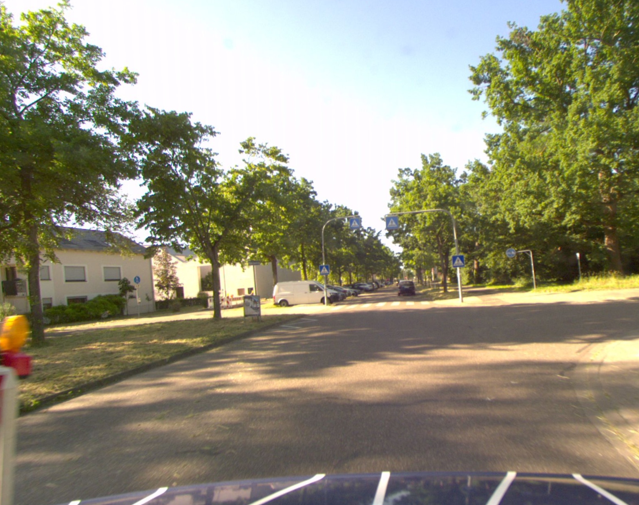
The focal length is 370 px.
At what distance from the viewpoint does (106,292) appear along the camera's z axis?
42491mm

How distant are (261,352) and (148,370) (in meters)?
2.59

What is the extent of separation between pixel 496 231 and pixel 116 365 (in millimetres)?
31402

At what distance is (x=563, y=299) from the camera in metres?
17.5

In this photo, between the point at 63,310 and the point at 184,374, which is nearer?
the point at 184,374

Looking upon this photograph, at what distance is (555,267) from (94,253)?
4433 centimetres

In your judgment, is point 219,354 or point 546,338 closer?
point 546,338

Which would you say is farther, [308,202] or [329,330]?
[308,202]

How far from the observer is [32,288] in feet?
45.5

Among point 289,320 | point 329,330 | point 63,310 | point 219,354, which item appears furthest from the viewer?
point 63,310

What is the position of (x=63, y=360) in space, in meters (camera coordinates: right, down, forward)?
(-6.40, 2.83, 10.76)

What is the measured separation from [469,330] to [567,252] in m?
25.1

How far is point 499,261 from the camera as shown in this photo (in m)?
41.9

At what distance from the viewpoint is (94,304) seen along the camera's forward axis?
3764cm

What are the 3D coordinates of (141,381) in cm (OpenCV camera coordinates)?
(-340, 259, 795)

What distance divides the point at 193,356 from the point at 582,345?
372 inches

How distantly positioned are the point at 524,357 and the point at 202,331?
1188 centimetres

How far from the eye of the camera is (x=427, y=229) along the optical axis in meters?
28.5

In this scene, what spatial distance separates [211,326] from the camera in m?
16.3

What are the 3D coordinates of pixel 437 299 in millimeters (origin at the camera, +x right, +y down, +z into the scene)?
(8930, 3474, 26326)

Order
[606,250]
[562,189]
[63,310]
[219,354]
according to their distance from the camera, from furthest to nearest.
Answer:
[63,310] → [606,250] → [562,189] → [219,354]

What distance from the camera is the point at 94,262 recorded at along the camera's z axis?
41908mm

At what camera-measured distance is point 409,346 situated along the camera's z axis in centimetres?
868
